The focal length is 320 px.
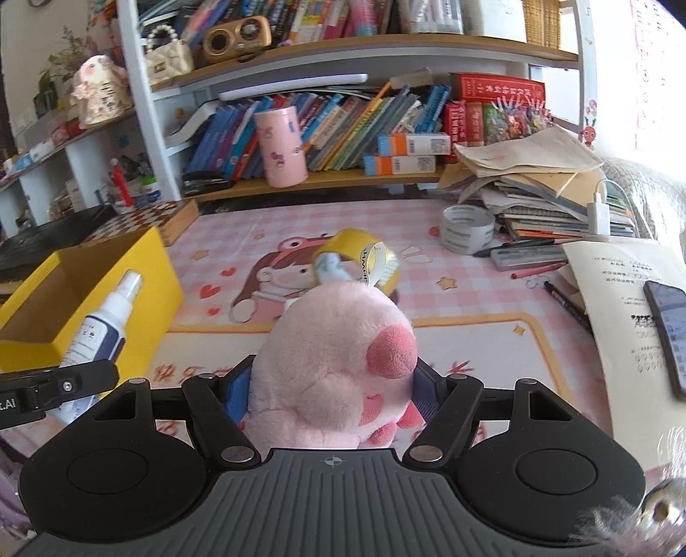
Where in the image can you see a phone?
[669,330]

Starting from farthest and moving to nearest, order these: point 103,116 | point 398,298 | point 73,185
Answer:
point 73,185 → point 103,116 → point 398,298

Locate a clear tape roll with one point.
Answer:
[467,227]

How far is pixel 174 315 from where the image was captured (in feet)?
1.268

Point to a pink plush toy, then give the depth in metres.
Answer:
[339,364], 0.103 metres

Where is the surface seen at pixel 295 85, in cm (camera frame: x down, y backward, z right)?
(-40.6, -55.6, -7.3)

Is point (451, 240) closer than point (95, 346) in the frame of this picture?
No

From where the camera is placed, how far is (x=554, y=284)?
13.38 inches

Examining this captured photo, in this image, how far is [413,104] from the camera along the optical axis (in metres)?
0.565

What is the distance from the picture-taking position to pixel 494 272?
0.379 meters

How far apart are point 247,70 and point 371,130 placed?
0.952 ft

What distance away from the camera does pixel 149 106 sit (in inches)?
21.02

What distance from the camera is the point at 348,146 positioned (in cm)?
63.4

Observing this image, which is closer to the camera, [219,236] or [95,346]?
[95,346]

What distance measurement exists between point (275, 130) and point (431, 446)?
2.012 feet

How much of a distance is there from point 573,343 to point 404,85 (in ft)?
1.875

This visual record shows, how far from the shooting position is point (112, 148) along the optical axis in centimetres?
85.0

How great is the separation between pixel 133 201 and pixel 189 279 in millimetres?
471

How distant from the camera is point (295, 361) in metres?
0.107

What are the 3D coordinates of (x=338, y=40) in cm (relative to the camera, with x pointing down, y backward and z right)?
(-44.0, -45.3, 1.3)
